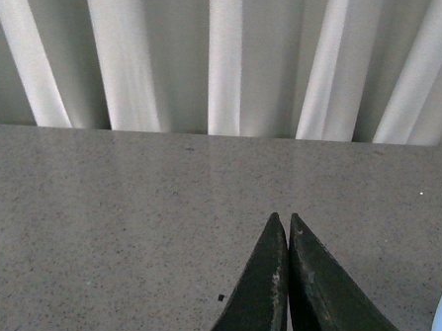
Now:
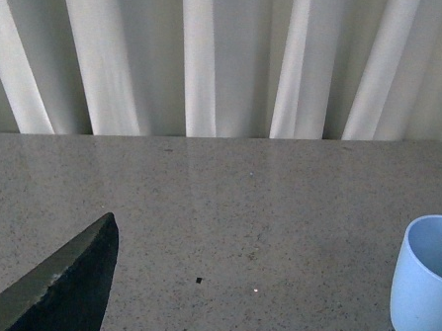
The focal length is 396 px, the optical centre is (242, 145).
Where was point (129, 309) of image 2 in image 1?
[146, 328]
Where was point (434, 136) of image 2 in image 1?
out of view
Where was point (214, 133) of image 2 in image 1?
[237, 132]
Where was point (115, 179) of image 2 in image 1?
[133, 179]
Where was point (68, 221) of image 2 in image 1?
[84, 225]
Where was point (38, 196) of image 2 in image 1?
[53, 195]
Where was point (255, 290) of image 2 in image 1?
hidden
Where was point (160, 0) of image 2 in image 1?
out of view
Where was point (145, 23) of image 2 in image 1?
[169, 14]
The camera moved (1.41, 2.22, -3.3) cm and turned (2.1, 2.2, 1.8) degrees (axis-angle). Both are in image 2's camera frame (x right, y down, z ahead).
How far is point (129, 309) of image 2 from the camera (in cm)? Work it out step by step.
Match in image 1: (146, 328)
Lens distortion: small
Without the rotation = (146, 328) rotated by (-2.1, -2.2, -1.8) degrees = (134, 351)
Shift in y = 351 − 309 = 42 px
Pixels from centre = 351 − 145 = 206 px
Depth = (focal length × move down − pixels from centre × move ahead) ÷ shift = (396 × 2.22 − 206 × (-3.3)) ÷ 42 = (879.12 − (-679.8)) ÷ 42 = 1558.92 ÷ 42 = 37.1 cm
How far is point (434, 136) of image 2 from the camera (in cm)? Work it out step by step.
Match in image 1: out of view, so can't triangulate
Depth by eye ≈ 66.1 cm
